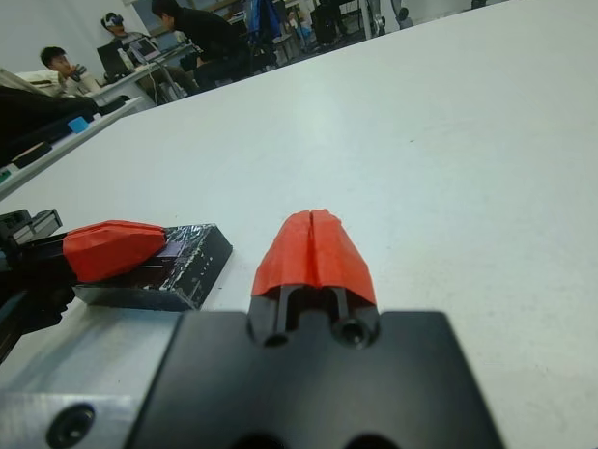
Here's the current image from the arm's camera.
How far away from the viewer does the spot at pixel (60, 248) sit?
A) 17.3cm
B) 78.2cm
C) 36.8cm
A
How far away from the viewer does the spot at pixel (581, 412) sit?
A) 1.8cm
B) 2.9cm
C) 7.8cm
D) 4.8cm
C
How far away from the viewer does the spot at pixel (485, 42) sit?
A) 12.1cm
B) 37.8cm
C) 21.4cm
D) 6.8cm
B
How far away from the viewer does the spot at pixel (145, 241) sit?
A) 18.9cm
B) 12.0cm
A
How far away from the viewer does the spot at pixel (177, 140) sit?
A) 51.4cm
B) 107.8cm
A
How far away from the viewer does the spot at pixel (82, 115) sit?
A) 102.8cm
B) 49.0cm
A
